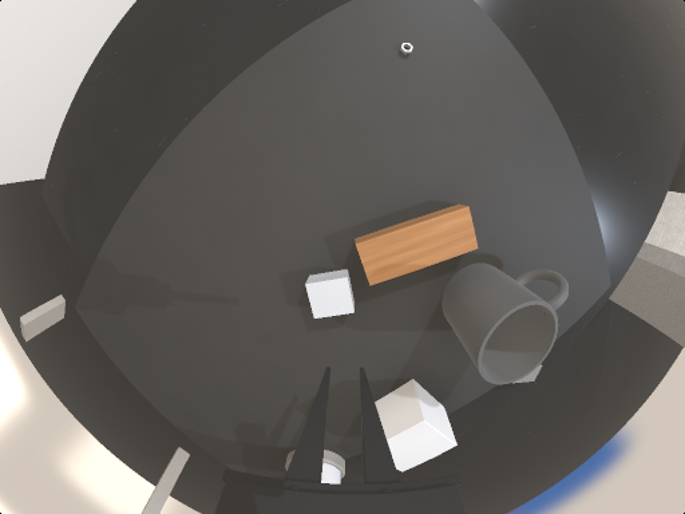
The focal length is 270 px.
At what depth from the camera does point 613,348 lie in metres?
1.179

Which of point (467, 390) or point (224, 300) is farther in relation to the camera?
point (467, 390)

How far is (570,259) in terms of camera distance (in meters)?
0.223

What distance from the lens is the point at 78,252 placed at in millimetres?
246

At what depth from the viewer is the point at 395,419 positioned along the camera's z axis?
0.231 meters

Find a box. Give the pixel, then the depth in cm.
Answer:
(414, 426), 20.8 cm

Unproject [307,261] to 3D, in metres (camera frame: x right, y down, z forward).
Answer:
(-0.032, 0.004, 0.235)

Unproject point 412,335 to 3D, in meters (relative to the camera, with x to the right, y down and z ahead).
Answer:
(0.070, 0.078, 0.251)

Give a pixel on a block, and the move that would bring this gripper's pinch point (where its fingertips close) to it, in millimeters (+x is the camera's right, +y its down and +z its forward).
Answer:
(331, 293), offset (-11, -42, 59)

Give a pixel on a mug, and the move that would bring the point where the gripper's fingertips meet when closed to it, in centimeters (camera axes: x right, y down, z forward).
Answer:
(493, 301), offset (10.4, -4.1, 0.5)

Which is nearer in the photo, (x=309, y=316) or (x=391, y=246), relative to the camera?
(x=391, y=246)

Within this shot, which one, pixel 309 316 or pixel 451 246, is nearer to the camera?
pixel 451 246

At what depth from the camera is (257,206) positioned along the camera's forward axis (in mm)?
223

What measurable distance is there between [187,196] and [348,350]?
0.221m

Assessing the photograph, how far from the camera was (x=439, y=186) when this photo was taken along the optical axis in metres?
0.212

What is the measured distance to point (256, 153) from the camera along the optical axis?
0.690 ft

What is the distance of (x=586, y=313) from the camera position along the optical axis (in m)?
0.241

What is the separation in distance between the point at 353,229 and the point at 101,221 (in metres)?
0.313

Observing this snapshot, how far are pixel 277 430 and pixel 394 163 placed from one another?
352 millimetres

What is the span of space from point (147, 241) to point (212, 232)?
3.52 inches
